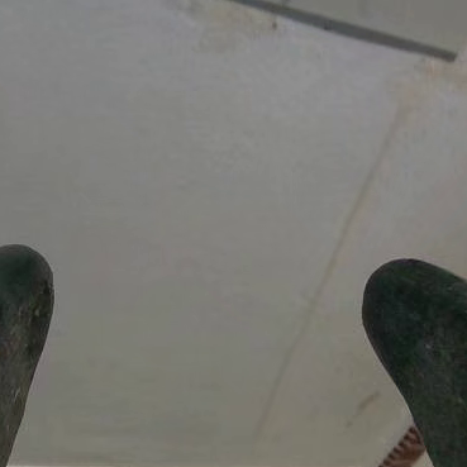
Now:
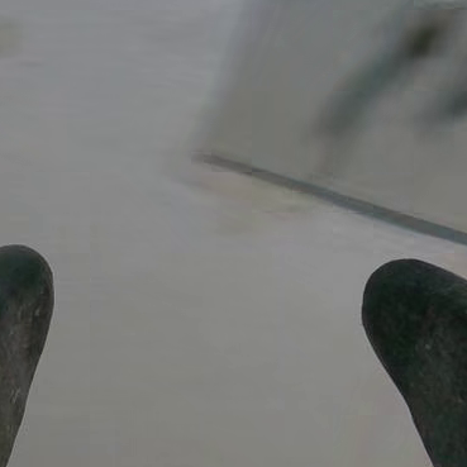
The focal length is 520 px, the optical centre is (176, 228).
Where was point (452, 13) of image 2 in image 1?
out of view
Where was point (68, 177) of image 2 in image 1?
[96, 10]
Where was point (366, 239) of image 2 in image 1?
[323, 50]
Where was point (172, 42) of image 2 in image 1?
out of view
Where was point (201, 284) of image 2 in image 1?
[200, 93]
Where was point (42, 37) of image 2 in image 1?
out of view
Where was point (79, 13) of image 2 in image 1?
out of view
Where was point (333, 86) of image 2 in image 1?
out of view
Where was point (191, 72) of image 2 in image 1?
out of view
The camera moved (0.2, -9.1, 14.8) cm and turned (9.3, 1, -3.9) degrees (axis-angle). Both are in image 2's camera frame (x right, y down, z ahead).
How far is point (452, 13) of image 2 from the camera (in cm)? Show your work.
In image 1: out of view, so can't triangulate
Depth by eye ≈ 32.3 cm
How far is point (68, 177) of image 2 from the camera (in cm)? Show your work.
In image 1: (96, 10)
Lens distortion: small
Without the rotation = (96, 10) rotated by (-9.3, -1, 3.9) degrees = (103, 98)
Parallax in y = 98 - 177 = -79 px
Pixels from centre = 98 - 228 = -130 px
Depth = (focal length · move down - pixels from centre · move ahead) / parallax = (520 · (-9.1) - (-130) · 14.8) / (-79) = (-4732 - (-1924)) / (-79) = -2808 / (-79) = 35.5 cm
